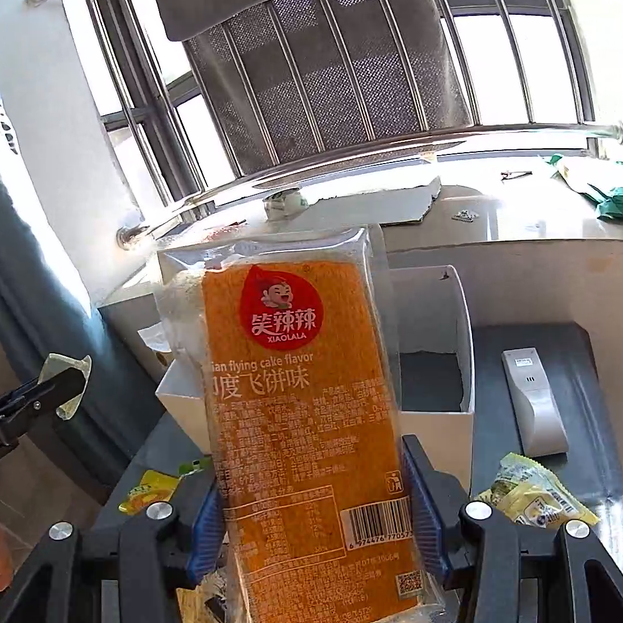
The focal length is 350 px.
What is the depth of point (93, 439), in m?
0.70
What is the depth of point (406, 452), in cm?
10.3
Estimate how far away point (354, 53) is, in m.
0.56
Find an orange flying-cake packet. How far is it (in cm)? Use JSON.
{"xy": [298, 397], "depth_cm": 9.8}
